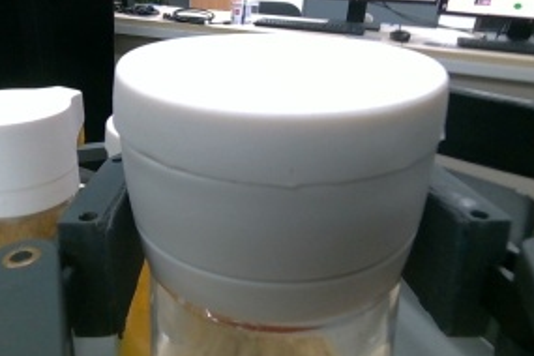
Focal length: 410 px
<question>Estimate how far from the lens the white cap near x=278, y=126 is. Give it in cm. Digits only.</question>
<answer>5.4</answer>
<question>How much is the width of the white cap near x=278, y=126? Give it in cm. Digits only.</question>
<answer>5.1</answer>
